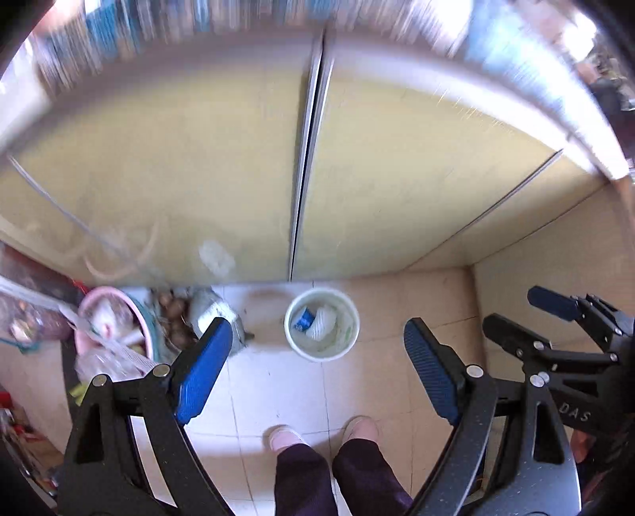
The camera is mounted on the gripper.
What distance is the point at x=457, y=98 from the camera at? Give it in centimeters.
Estimated at 14.3 cm.
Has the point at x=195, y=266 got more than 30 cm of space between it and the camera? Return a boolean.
True
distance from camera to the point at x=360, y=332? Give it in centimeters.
The depth is 74.4 cm.
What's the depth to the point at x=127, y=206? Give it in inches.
9.2 in or so.
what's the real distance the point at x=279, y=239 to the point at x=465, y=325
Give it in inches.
About 31.4 in, straight-line.
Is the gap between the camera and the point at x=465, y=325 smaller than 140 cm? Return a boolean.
True
